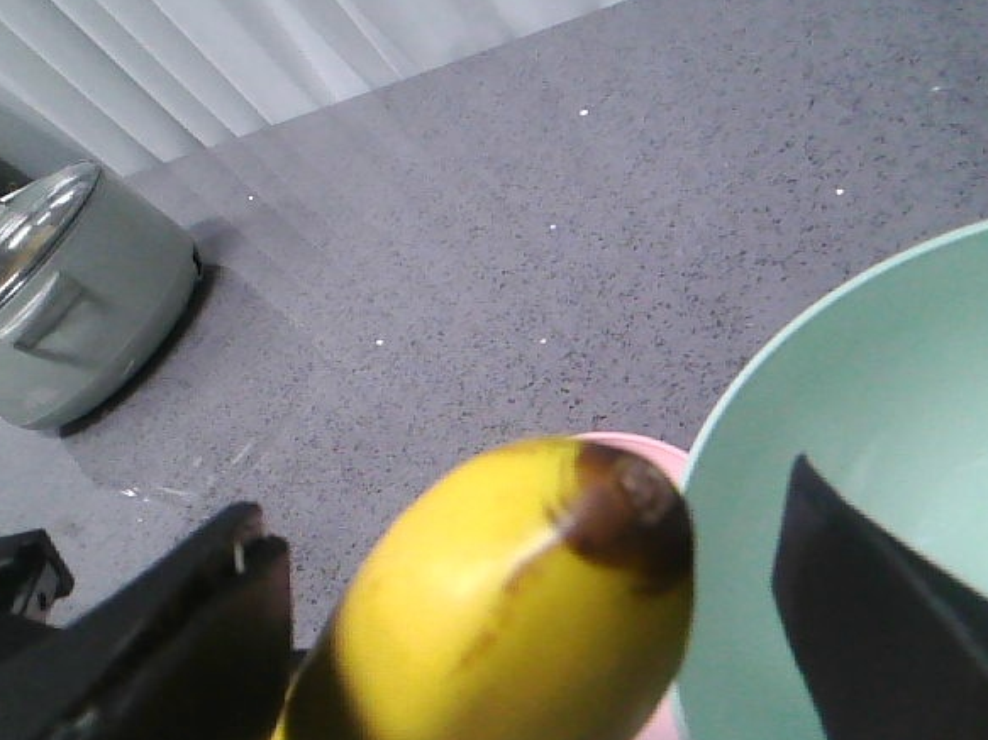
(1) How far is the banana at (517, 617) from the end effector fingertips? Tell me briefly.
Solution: 0.034 metres in a straight line.
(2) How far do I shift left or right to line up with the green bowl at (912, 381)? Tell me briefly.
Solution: I'd say 0.123 metres to the right.
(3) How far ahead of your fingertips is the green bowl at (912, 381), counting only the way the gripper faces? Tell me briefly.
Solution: About 0.145 metres along the axis.
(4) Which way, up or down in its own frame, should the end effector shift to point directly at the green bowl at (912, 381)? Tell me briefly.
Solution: The gripper should go down.
